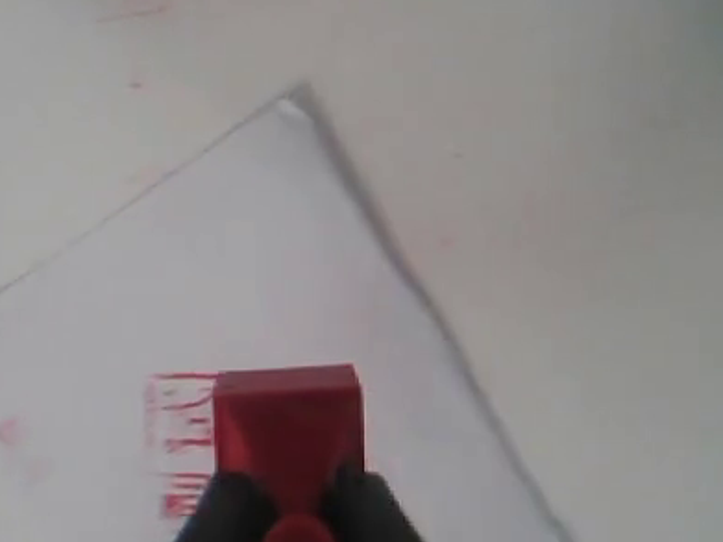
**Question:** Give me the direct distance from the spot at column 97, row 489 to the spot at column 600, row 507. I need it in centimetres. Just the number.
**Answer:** 10.9

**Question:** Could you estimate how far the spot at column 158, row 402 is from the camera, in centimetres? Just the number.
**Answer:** 20.0

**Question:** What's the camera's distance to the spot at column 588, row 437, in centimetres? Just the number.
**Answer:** 18.5

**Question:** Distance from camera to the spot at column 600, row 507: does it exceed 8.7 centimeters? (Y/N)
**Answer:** Y

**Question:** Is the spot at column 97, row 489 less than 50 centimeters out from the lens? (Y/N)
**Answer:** Y

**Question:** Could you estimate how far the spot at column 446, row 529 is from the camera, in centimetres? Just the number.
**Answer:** 19.1

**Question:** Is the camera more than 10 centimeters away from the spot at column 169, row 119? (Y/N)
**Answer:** Y

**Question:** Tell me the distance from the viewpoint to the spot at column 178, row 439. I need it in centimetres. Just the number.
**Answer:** 20.0

